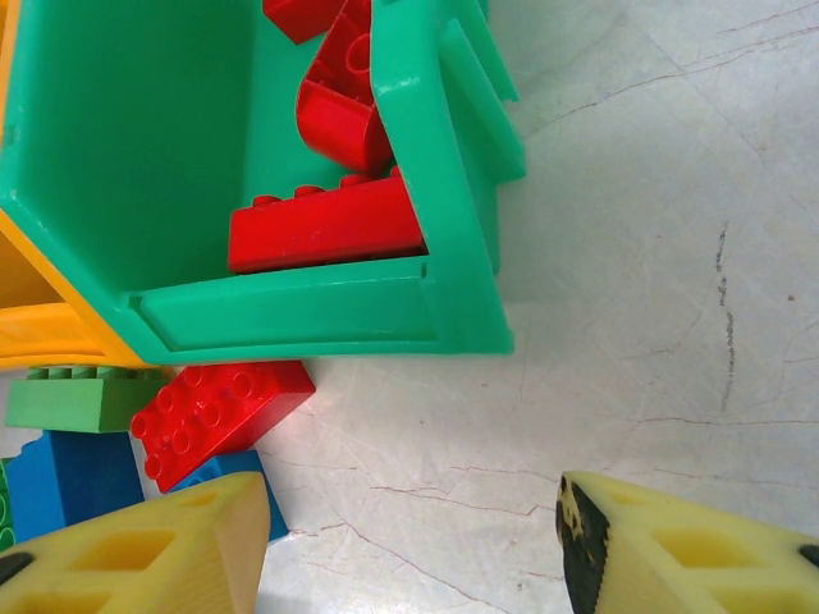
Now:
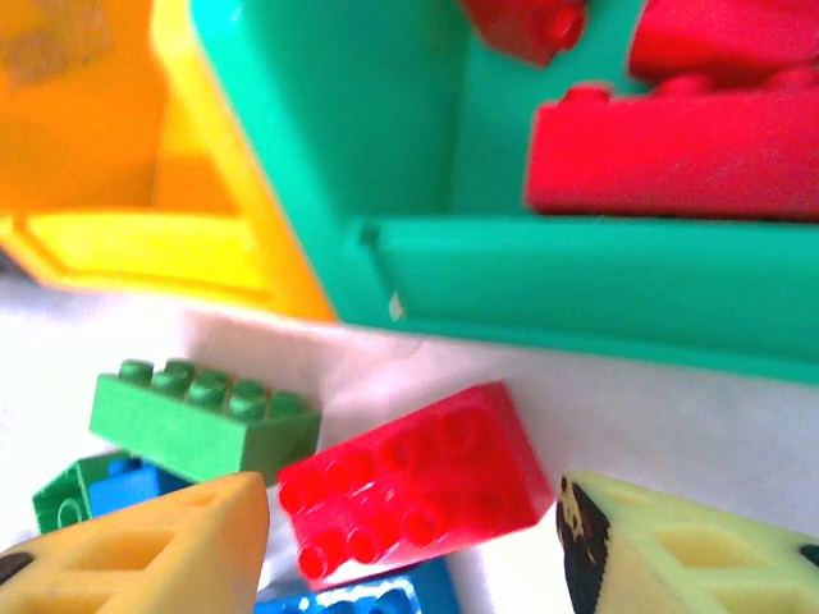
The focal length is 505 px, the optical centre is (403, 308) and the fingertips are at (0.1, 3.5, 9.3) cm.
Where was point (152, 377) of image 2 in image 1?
[49, 373]
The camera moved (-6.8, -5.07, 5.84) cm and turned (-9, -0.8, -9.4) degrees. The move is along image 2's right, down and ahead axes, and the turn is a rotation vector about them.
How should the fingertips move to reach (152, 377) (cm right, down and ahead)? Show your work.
Same point in image 1: (49, 373)
Lens distortion: small
With the camera's turn undone = (49, 373) rotated by (9, 0.8, 9.4) degrees = (60, 236)
Shift in y = 236 - 377 = -141 px
Pixels from centre = 236 - 308 = -72 px
Depth = (focal length * move down - pixels from centre * move ahead) / shift = (505 * (-5.07) - (-72) * 5.84) / (-141) = (-2560.35 - (-420.48)) / (-141) = -2139.87 / (-141) = 15.2 cm
Right of the camera = (x - centre x) * depth / focal length = (152 - 403) * 15.2 / 505 = -7.6 cm
Down from the camera = (y - centre y) * depth / focal length = (377 - 308) * 15.2 / 505 = 2.1 cm
Offset = (right, down, depth) - fingertips = (-7.6, 2.1, 15.2) - (0.1, 3.5, 9.3) = (-7.7, -1.4, 5.9) cm
Would closing now pinch that exact spot? no
